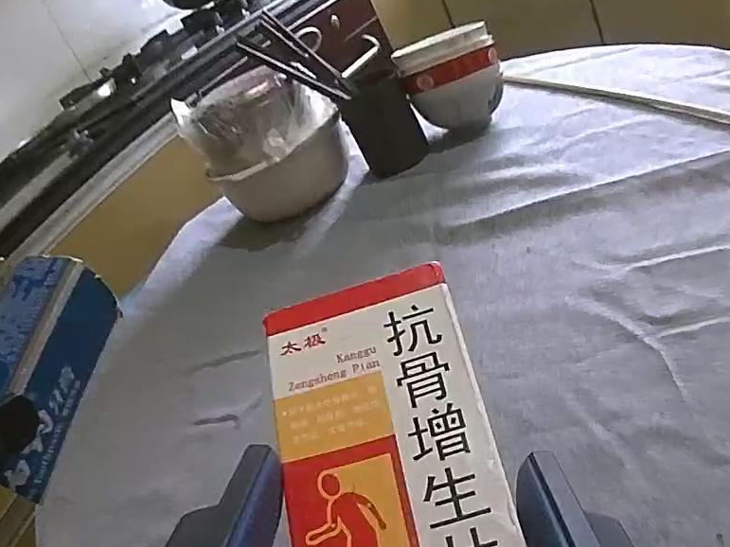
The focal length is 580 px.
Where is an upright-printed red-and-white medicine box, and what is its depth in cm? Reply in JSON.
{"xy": [394, 454], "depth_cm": 11.5}
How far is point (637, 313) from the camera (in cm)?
35.7
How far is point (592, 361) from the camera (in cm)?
34.5
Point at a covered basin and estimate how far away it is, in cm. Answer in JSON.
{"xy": [280, 161], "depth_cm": 59.5}
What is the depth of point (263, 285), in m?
0.577
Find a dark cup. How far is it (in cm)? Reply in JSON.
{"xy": [389, 132], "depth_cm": 61.6}
